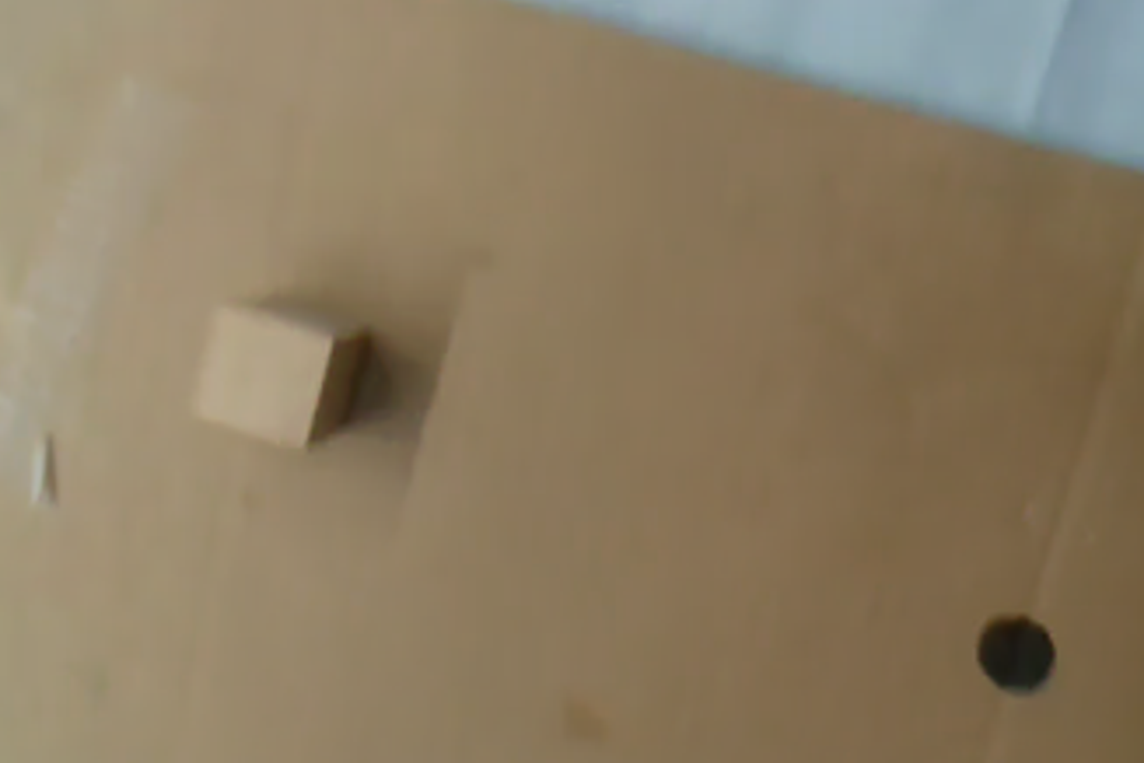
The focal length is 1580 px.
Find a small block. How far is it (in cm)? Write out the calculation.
Pixel: (281, 362)
Endpoints: (204, 355), (352, 395)
Span in pixels = sqrt((352 - 204)**2 + (395 - 355)**2) = 153 px
Physical span ~ 3.6 cm
Depth = focal length * physical span / span in pixels = 1580 * 3.6 / 153 = 37.2 cm
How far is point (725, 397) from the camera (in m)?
0.41
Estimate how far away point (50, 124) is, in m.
0.40
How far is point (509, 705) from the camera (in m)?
0.43
